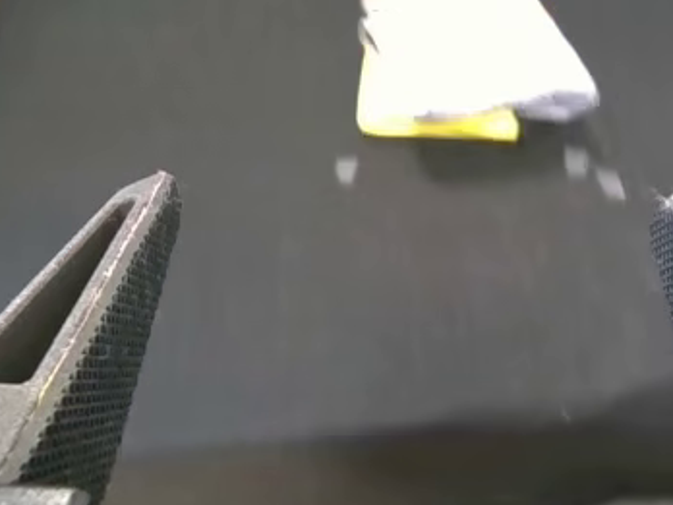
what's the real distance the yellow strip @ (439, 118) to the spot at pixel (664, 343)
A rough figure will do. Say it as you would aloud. Two hundred sixty-one millimetres.
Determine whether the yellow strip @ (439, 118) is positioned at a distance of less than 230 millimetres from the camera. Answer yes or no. No.
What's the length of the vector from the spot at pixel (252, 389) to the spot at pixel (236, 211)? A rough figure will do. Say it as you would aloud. One hundred seventy millimetres.
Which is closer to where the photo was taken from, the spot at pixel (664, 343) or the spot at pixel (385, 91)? The spot at pixel (664, 343).
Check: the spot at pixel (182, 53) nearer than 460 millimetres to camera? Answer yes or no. No.
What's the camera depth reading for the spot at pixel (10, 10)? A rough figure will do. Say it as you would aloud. Seven hundred thirty-two millimetres.
